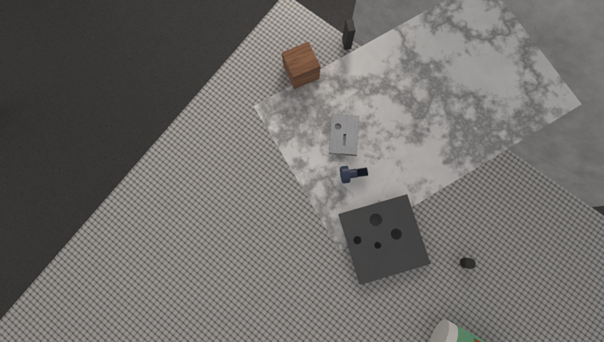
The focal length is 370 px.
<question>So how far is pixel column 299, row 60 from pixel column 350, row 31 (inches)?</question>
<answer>4.0 inches</answer>
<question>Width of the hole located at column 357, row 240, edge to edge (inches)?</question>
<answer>0.6 inches</answer>
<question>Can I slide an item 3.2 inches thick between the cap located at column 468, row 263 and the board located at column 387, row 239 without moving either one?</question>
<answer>Nope</answer>
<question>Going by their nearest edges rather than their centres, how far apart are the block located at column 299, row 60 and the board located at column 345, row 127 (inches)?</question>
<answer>2.9 inches</answer>
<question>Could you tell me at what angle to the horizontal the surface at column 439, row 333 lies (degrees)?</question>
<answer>90 deg</answer>
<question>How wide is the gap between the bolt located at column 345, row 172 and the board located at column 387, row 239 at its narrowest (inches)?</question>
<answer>1.8 inches</answer>
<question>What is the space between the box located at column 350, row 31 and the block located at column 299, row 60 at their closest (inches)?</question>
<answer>2.7 inches</answer>
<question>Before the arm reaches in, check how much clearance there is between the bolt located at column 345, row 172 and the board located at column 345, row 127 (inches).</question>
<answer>0.9 inches</answer>
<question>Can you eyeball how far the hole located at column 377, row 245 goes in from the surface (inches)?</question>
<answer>0.5 inches</answer>
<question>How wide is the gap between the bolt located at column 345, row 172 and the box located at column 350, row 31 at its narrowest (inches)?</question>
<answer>8.9 inches</answer>
